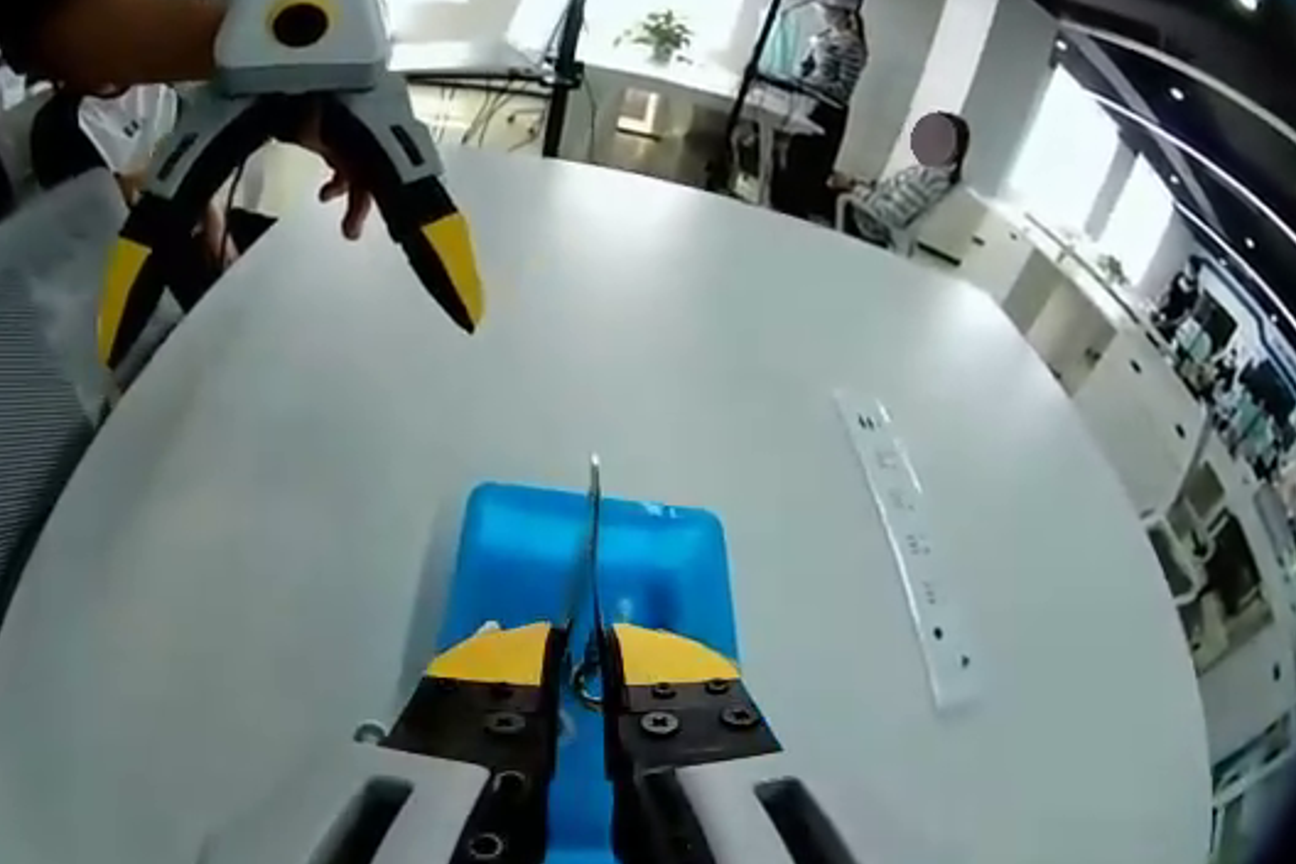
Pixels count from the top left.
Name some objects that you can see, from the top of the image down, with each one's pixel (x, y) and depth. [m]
green potted plant: [666, 35]; 2.518 m
white desk: [703, 96]; 1.875 m
white cabinet: [953, 224]; 2.823 m
white cabinet: [1002, 261]; 2.273 m
white power strip: [948, 649]; 0.257 m

